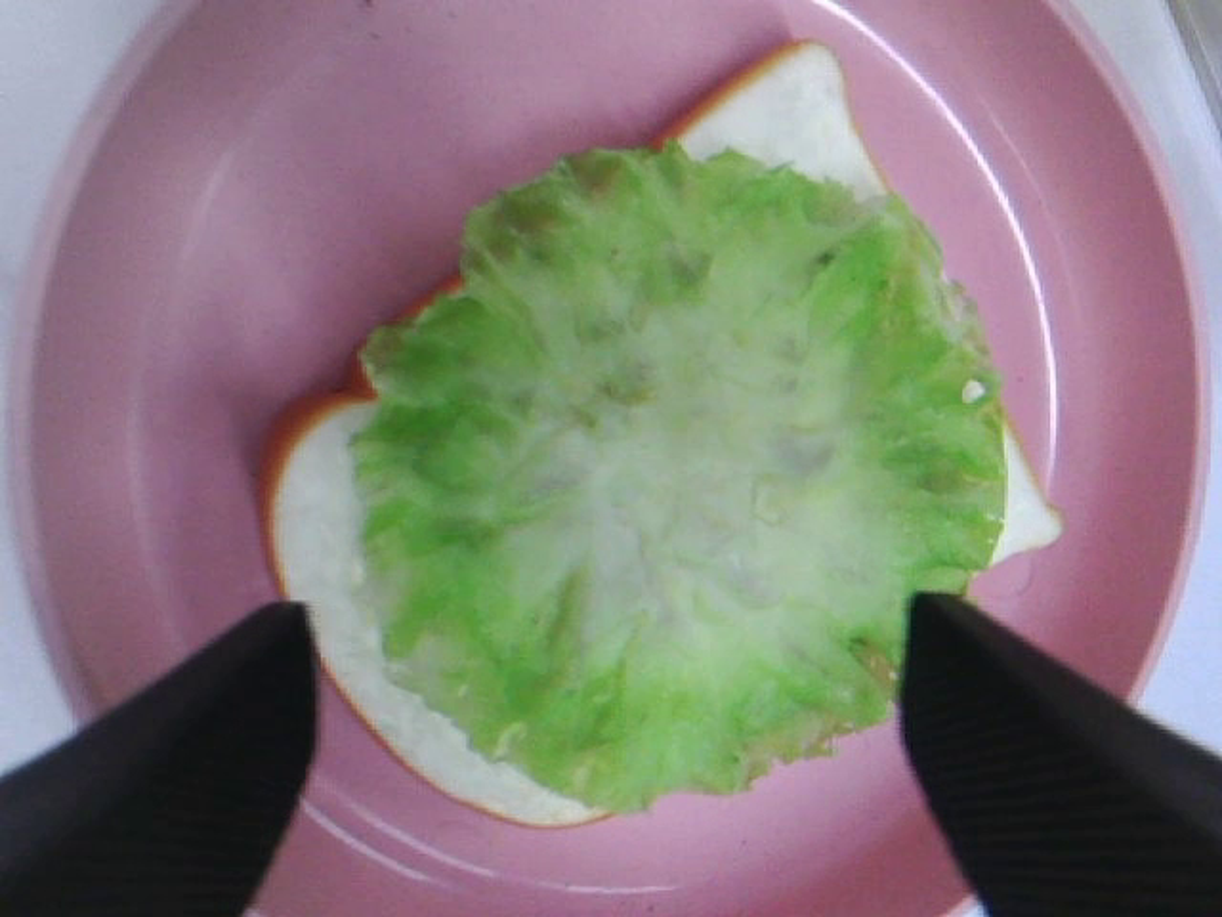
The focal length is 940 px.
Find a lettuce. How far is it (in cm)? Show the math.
Position in the image: (673, 457)
Endpoints: (649, 151), (714, 792)
Size in pixels = √((714 - 649)² + (792 - 151)²) = 644 px
Physical size ≈ 11.4 cm
Distance = focal length × physical size / size in pixels = 940 × 11.4 / 644 = 16.6 cm
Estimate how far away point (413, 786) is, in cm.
17.5
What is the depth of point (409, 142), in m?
0.16
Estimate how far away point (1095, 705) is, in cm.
8.9
